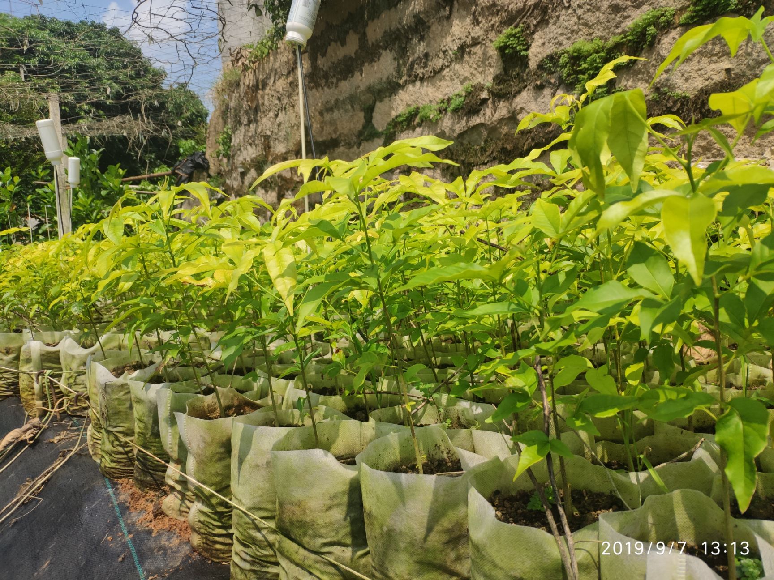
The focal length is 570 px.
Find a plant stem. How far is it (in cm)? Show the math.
Location: (306, 386)
Edges: (293, 330), (318, 446)
Size in the image = sqrt((318 - 293)^2 + (446 - 330)^2) = 119 px
Actual size ≈ 11.6 cm
Distance from the camera = focal length * actual size / size in the image = 570 * 11.6 / 119 = 55.6 cm
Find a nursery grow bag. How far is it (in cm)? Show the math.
Location: (210, 468)
Edges: (210, 559), (217, 387)
Size in the image = sqrt((217 - 210)^2 + (559 - 387)^2) = 172 px
Actual size ≈ 19.3 cm
Distance from the camera = focal length * actual size / size in the image = 570 * 19.3 / 172 = 64.0 cm
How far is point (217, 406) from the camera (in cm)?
69.0
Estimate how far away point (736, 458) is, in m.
0.281
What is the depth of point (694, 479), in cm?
42.6
